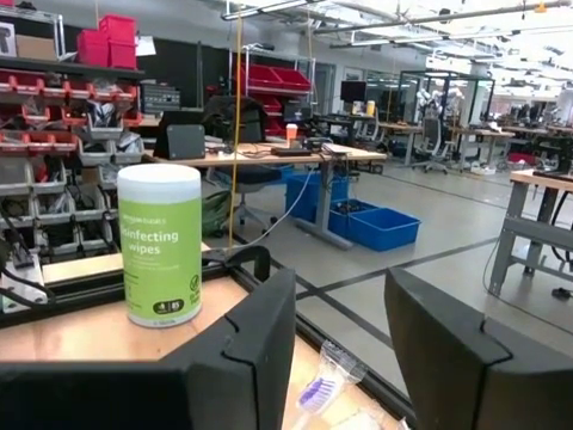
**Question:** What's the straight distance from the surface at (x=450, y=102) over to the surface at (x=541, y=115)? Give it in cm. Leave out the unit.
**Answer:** 128.5

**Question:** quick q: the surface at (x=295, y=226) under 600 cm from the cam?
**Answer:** yes

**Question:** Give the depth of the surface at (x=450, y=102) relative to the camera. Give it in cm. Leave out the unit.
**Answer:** 584.7

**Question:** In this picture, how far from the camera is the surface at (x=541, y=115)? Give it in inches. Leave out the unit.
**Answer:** 214.2

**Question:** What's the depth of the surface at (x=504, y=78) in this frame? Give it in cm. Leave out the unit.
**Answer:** 563.2

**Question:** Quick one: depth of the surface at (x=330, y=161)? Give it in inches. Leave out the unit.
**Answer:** 117.5

